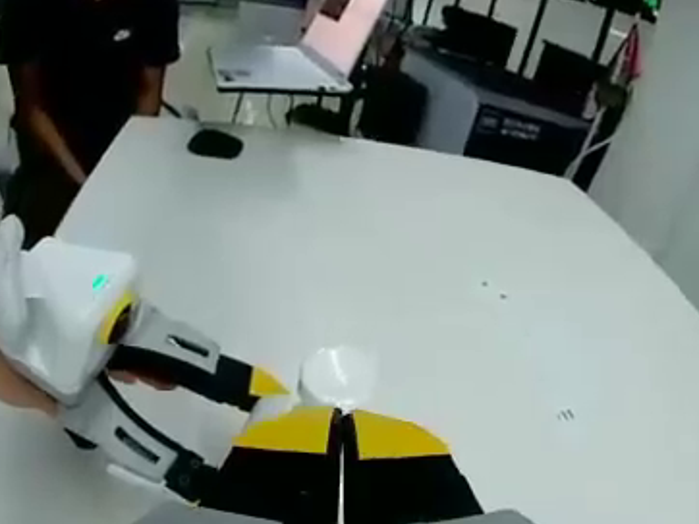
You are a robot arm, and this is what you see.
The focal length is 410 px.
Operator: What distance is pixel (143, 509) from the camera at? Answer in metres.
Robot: 0.239 metres
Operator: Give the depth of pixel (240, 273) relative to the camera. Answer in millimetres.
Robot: 478 millimetres
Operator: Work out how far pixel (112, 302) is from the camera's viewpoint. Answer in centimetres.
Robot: 16.1 centimetres
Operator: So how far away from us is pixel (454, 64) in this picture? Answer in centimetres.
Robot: 270.0 centimetres
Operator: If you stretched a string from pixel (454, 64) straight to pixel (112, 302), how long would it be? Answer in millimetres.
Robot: 3066 millimetres
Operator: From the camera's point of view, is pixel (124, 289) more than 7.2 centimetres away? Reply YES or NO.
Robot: YES
